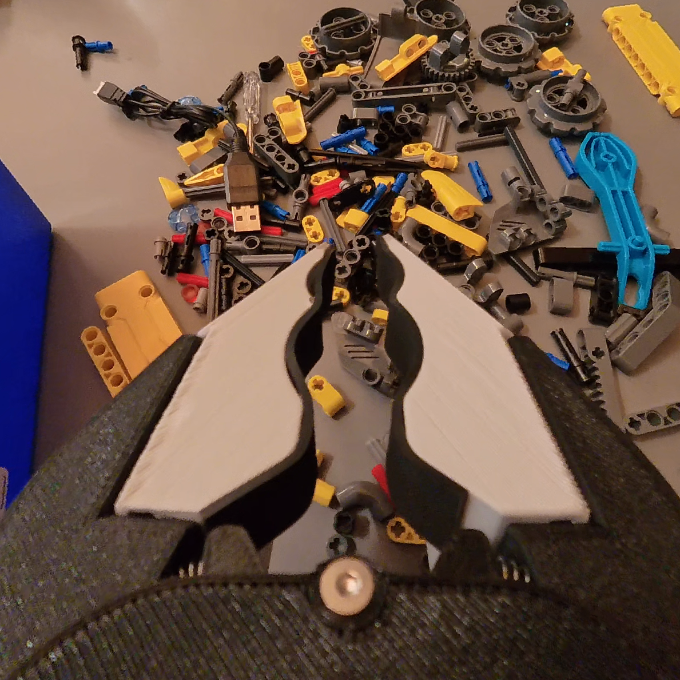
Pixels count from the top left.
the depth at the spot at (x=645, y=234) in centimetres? ~18.5 centimeters.
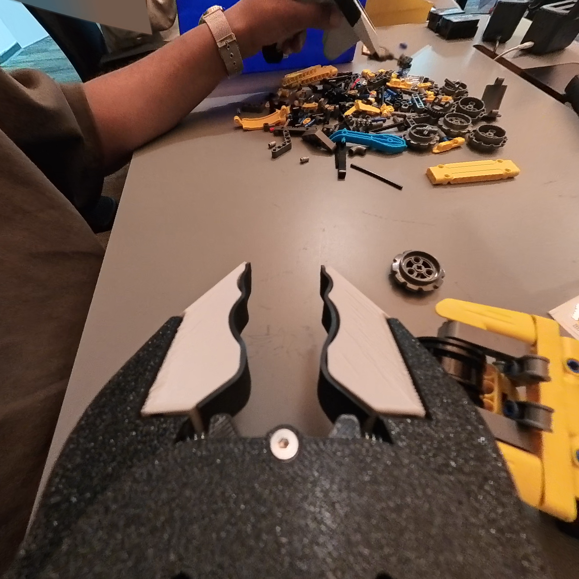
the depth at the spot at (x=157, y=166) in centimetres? ~29.7 centimeters.
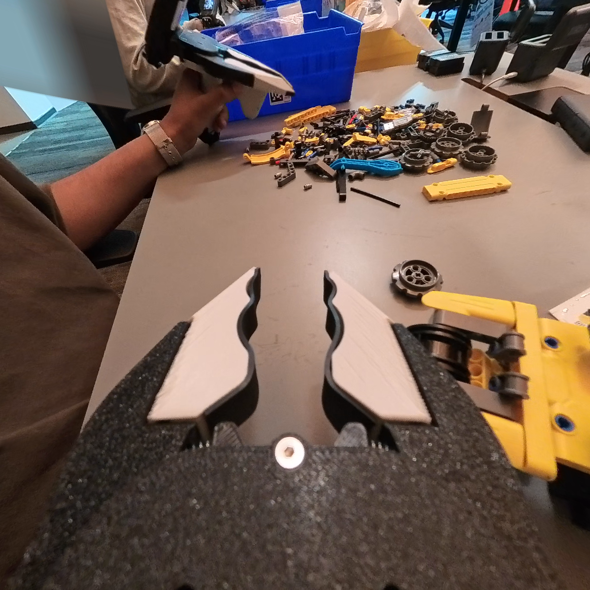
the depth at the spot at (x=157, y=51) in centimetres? ~31.7 centimeters.
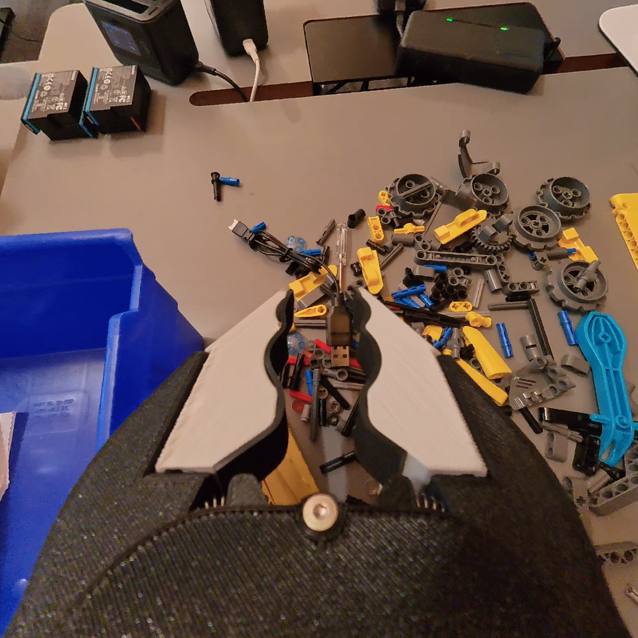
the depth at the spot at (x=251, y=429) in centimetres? ~7.1 centimeters.
